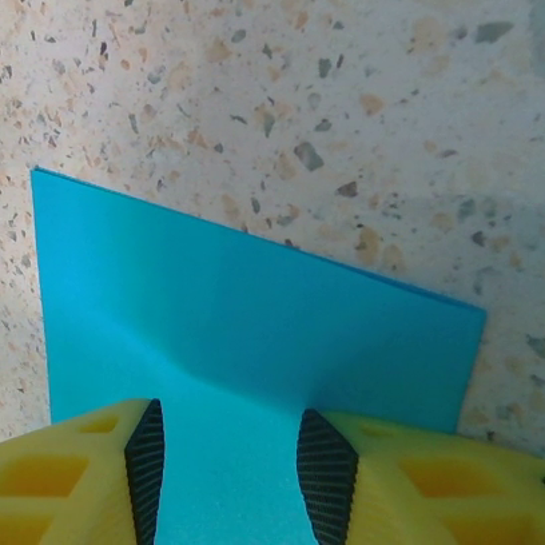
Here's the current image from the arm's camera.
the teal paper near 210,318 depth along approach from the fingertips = 1.2 cm
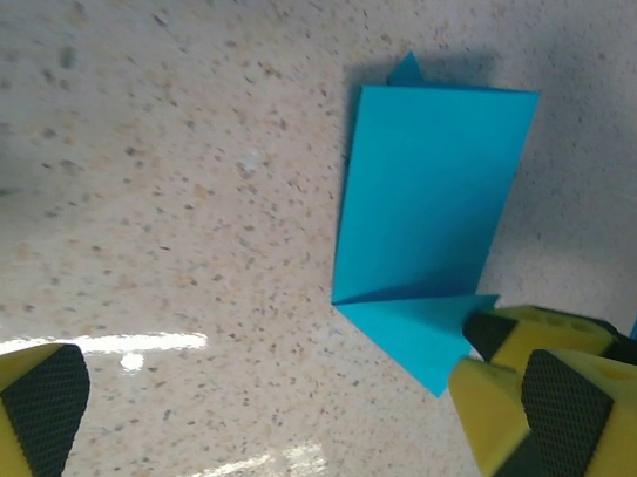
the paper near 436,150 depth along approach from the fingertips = 11.9 cm
